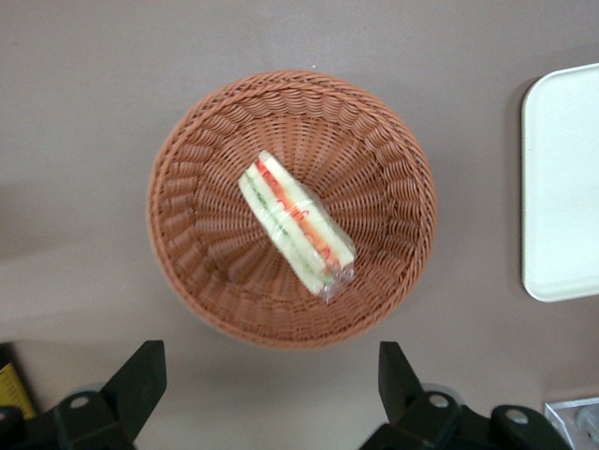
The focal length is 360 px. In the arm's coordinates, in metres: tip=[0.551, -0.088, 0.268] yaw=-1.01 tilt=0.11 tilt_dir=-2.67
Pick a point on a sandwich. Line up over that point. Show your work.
Sandwich: pixel (296, 225)
Spot straight below the gripper: (288, 238)
Gap right in the picture ≈ 0.007 m
Gap up in the picture ≈ 0.011 m
Picture right, in the arm's axes = (cos(yaw), sin(yaw)) = (cos(-1.01), sin(-1.01)) = (0.532, -0.847)
Picture up, in the arm's axes = (-sin(yaw), cos(yaw)) = (0.847, 0.532)
Move = gap right × picture right + gap up × picture up = 0.007 × (0.532, -0.847) + 0.011 × (0.847, 0.532) = (0.013, 0.000) m
New position = tip + move = (0.551, -0.088) + (0.013, 0.000) = (0.564, -0.088) m
Length of the move = √(0.013² + 0.000²) = 0.013 m
Already lined up (within 0.02 m)? 0.013 < 0.02, so yes
